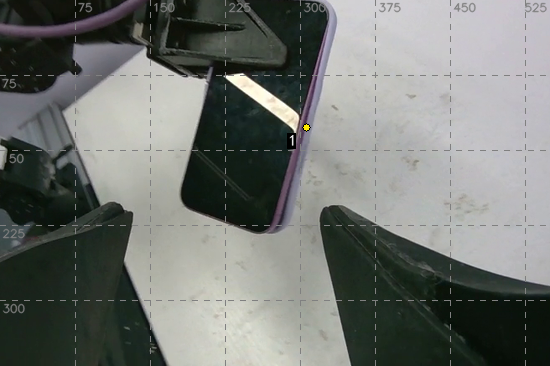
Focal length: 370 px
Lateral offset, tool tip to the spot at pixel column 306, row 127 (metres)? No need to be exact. 0.05 right
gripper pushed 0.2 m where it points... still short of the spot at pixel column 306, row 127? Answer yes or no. no
